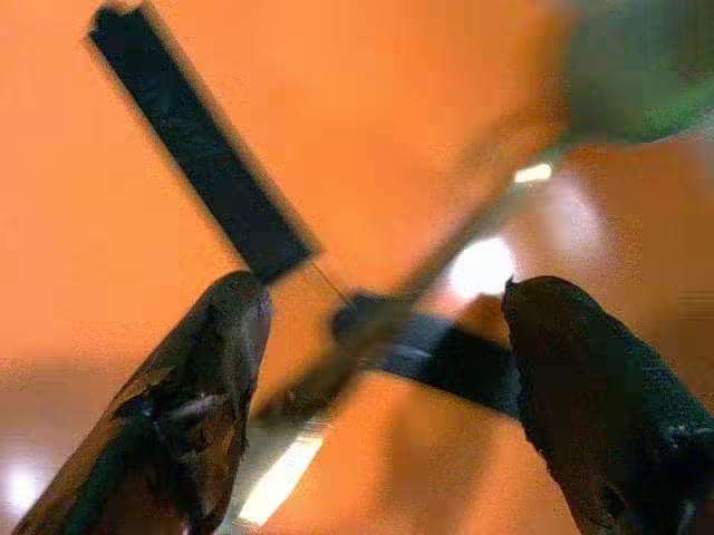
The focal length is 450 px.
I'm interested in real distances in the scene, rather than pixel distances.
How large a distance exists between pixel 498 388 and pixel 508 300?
0.02m

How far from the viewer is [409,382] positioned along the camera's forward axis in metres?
0.10

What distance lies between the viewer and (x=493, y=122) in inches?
4.42

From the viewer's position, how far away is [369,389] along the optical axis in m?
0.10

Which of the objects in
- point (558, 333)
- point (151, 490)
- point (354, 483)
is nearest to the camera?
point (151, 490)

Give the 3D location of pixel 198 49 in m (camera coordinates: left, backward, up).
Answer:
(0.040, -0.113, 0.054)

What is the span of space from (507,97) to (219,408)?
97 millimetres

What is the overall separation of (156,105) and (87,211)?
0.03 meters

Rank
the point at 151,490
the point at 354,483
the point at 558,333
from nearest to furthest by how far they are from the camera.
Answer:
the point at 151,490 < the point at 558,333 < the point at 354,483

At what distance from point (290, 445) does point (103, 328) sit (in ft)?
0.17

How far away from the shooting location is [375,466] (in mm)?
102

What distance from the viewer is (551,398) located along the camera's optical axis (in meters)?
0.08

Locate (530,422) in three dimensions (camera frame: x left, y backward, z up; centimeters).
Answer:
(-3.3, -8.7, -3.1)

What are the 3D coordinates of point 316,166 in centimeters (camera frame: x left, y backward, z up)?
(1.0, -11.1, 2.4)

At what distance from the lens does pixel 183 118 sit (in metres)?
0.11

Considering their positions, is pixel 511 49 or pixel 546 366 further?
pixel 511 49

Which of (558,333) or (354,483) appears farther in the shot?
(354,483)

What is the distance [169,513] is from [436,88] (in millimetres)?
103

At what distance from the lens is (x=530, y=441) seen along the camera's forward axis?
8.8 centimetres

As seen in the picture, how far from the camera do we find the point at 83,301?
0.349 feet

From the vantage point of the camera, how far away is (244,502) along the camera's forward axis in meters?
0.10
